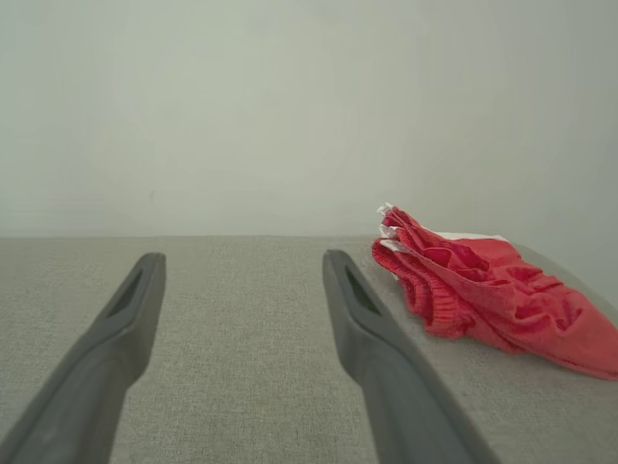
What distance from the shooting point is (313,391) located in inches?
9.92

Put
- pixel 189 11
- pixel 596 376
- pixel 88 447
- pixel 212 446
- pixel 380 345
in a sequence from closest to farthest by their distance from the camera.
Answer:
pixel 88 447 < pixel 380 345 < pixel 212 446 < pixel 596 376 < pixel 189 11

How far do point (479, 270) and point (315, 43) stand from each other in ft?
1.241

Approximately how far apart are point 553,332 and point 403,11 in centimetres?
43.4

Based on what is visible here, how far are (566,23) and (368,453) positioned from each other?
0.597 m

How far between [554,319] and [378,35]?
1.358 feet

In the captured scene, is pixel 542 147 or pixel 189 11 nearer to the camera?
pixel 189 11

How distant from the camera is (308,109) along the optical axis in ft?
1.856

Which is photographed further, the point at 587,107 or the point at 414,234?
the point at 587,107

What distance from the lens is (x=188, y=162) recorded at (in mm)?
574

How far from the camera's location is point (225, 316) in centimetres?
31.1

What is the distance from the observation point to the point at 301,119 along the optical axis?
1.869 ft

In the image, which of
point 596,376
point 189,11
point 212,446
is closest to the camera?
point 212,446

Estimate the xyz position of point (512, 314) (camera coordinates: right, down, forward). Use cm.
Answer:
(13.4, 5.5, 27.5)

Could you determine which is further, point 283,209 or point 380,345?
point 283,209

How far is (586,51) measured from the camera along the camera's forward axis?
570 millimetres

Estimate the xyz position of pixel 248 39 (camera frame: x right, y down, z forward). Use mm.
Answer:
(-80, -252, 525)

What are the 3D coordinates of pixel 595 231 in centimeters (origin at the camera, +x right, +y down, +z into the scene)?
(45.3, 0.0, 67.5)

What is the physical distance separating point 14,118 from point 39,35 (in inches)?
4.81

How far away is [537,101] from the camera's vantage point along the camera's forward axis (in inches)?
23.29

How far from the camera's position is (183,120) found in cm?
55.2

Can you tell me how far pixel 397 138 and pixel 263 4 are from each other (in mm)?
254

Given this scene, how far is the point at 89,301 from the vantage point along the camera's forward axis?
0.316 metres
